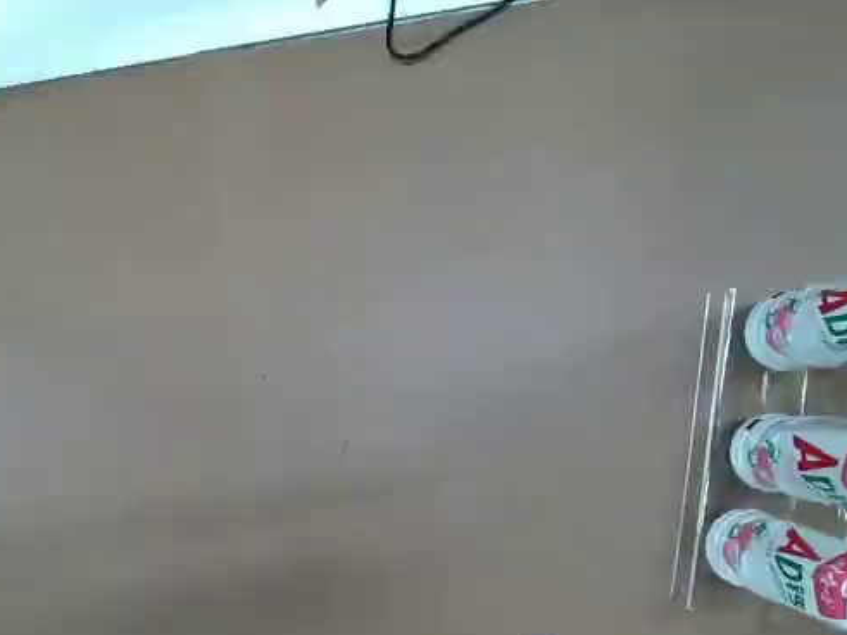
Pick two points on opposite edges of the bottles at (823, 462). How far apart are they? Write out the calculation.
Physical size ≈ 7.1 cm
Edges: (819, 503), (829, 416)
Apparent size = sqrt((829 - 819)^2 + (503 - 416)^2) = 88 px
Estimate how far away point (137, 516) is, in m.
0.625
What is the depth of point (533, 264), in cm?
61.2
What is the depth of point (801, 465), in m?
0.520
